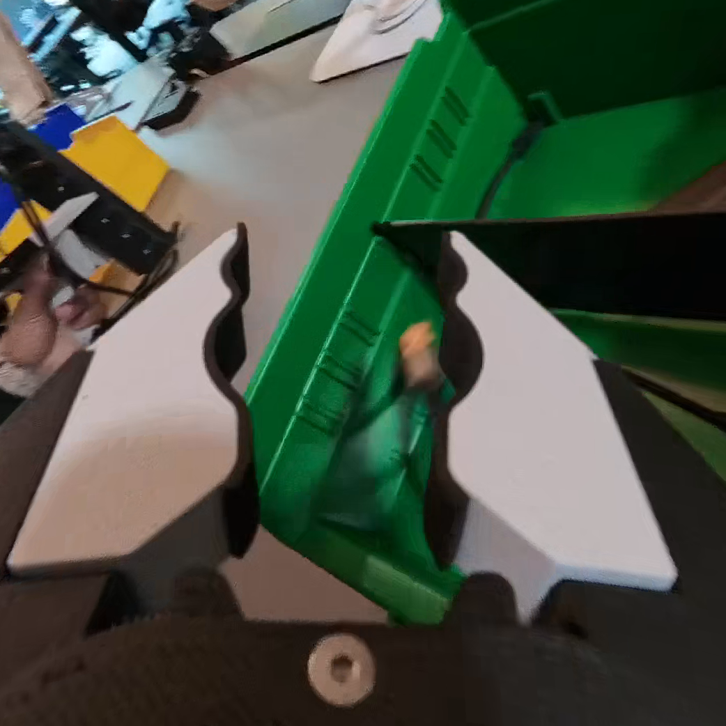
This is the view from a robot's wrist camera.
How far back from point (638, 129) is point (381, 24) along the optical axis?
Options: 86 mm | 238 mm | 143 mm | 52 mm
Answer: 238 mm
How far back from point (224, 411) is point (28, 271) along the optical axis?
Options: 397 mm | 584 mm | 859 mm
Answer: 397 mm
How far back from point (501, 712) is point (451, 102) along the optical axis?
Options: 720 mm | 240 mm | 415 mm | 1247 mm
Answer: 240 mm
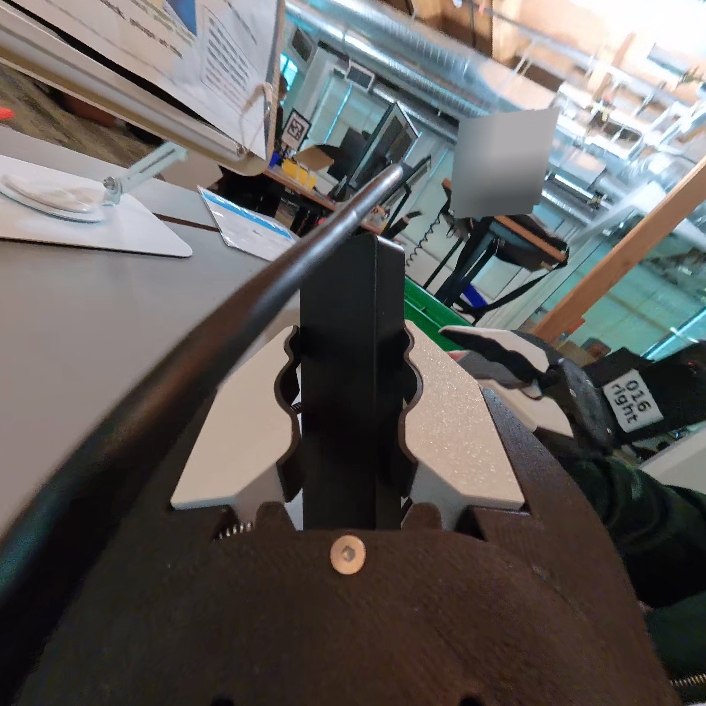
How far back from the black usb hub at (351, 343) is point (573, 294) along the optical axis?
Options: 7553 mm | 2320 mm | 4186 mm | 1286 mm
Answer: 2320 mm
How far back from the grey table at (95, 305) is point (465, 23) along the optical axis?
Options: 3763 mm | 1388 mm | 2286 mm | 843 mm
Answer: 3763 mm
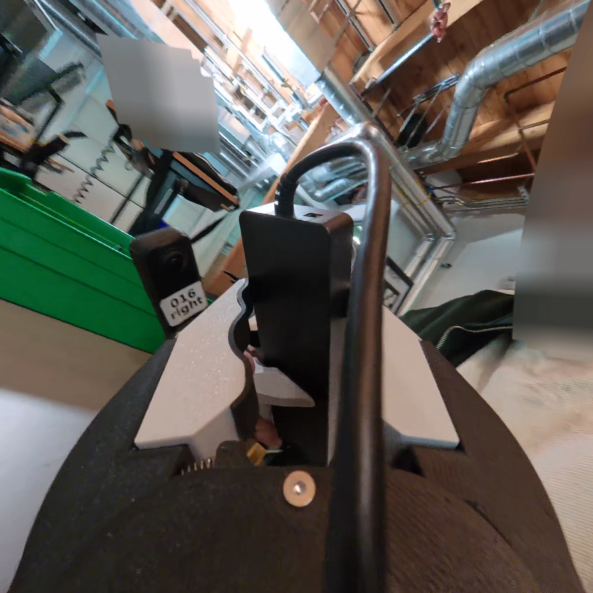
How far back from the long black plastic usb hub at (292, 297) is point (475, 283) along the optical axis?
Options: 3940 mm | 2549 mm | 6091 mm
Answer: 2549 mm
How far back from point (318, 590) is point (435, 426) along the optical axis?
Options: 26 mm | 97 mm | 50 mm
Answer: 26 mm
